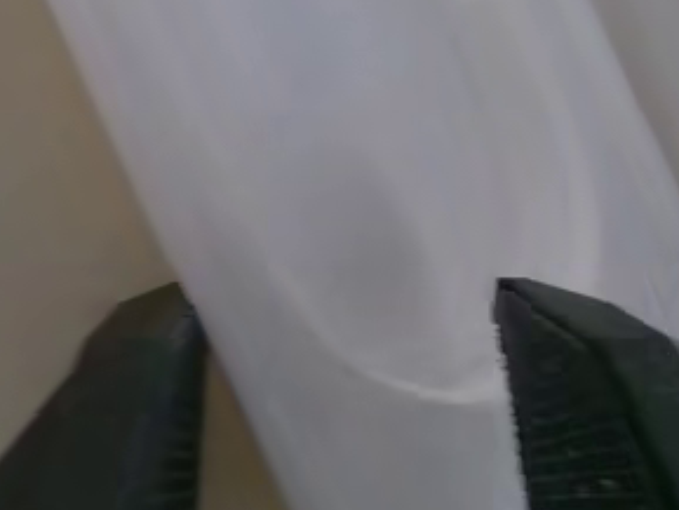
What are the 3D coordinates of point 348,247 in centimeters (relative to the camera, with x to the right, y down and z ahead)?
(0.1, -0.1, 11.7)

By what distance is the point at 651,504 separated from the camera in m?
0.067

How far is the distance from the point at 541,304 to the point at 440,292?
0.121ft

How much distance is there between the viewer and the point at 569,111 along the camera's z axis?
159 millimetres

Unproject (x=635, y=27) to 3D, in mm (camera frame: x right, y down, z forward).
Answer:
(51, -40, 163)

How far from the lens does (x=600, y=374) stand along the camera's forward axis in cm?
7.6

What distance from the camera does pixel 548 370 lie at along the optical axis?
87 mm

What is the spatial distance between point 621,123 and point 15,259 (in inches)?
4.48

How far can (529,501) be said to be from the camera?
9.0 centimetres

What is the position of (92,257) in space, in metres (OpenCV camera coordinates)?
(-0.025, 0.000, 0.094)

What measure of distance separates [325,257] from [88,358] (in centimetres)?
4.1

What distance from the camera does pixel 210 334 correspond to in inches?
3.79

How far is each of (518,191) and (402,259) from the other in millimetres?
32

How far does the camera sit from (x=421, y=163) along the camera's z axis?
13.5 cm

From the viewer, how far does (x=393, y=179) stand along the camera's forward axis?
12.9cm

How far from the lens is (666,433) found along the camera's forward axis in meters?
0.070
